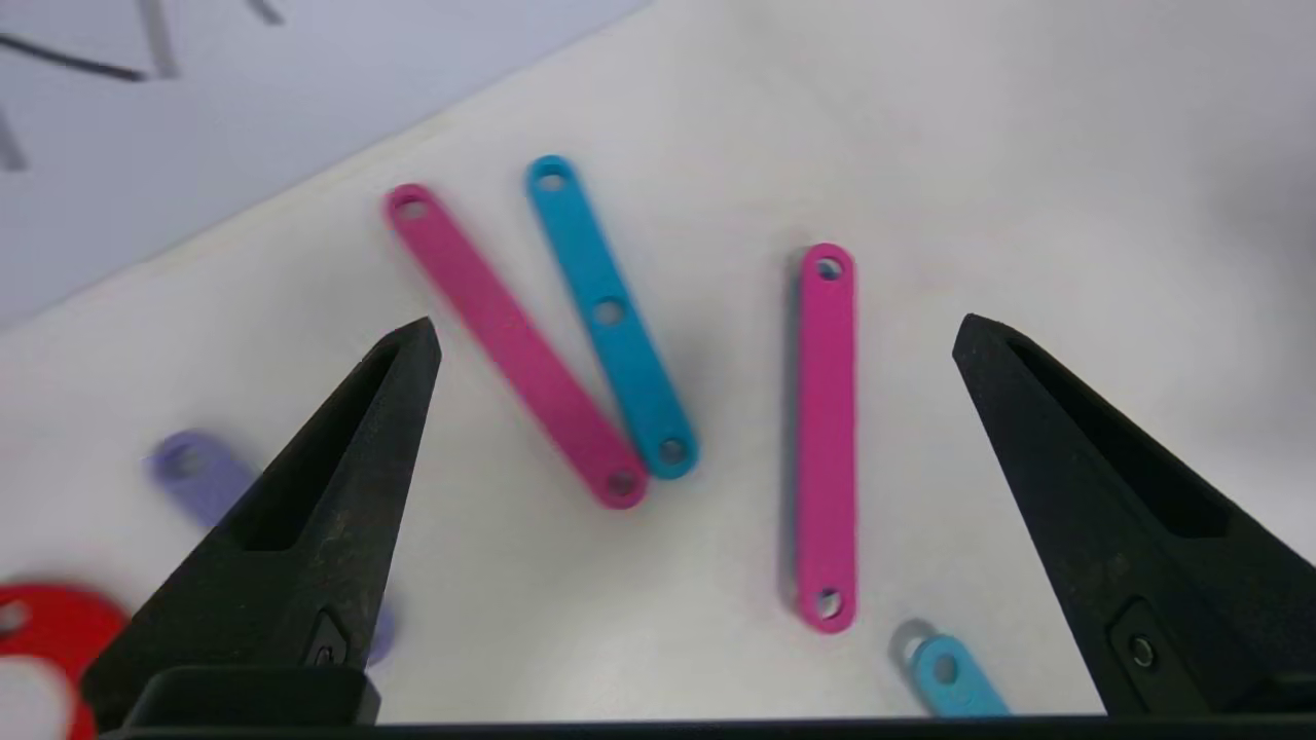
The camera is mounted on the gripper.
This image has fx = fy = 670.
**Question:** Would shifting the separate pink bar near <826, 437> a little to the left in the picture bring it closer to the blue bar near <609, 312> there?
**Answer:** yes

**Question:** Sliding the blue bar near <609, 312> straight sideways in the image until it meets the separate pink bar near <826, 437>, which direction would it travel: left or right?
**Answer:** right

